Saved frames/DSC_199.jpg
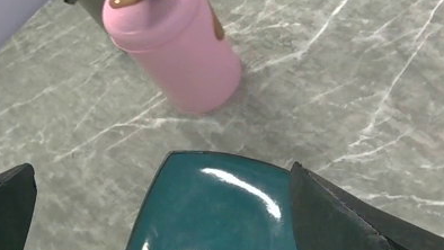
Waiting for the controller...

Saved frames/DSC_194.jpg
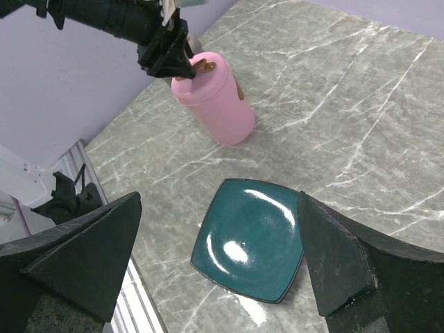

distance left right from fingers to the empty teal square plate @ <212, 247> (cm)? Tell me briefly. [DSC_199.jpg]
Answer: Just about 4.3 cm right.
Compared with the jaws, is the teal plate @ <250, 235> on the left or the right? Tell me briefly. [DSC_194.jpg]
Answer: Right for the teal plate @ <250, 235>.
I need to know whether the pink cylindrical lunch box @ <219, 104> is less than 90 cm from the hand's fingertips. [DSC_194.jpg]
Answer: Yep
